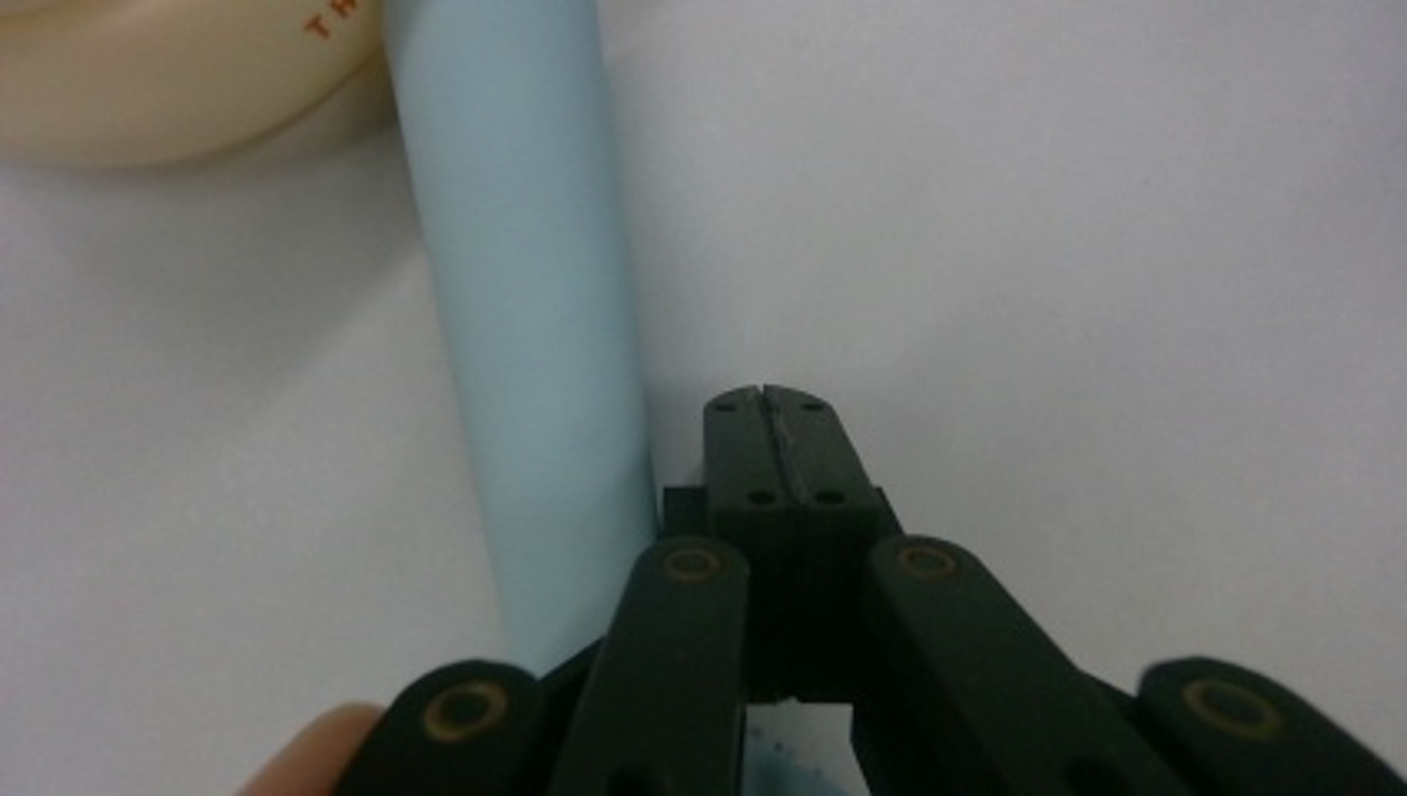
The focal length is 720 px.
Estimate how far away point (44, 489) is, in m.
0.11
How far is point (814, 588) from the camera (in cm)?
7.3
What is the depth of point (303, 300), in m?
0.12
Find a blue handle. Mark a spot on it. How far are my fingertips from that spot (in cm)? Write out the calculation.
Where the fingertips would meet: at (765, 446), depth ≈ 11.4 cm
Blue handle: at (519, 316), depth ≈ 8.0 cm
Ahead = object depth - fingertip depth = 8.0 - 11.4 = -3.4 cm
Right of the fingertips ≈ -3.0 cm
Down from the fingertips ≈ -1.7 cm
Straight-line distance = √(ahead² + right² + down²) = √((-3.4)² + (-3.0)² + (-1.7)²) = 4.8 cm
